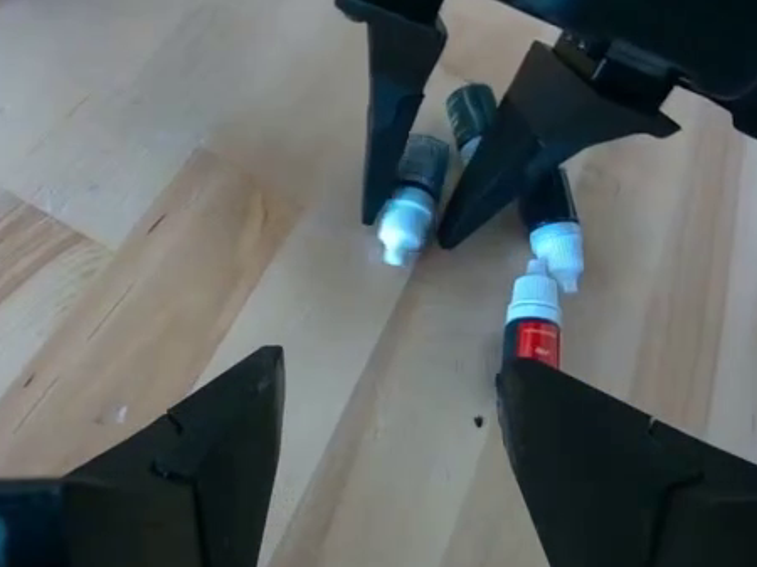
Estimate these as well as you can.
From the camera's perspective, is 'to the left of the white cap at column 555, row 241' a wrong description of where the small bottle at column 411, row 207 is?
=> no
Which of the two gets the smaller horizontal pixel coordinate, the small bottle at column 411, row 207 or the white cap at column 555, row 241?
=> the small bottle
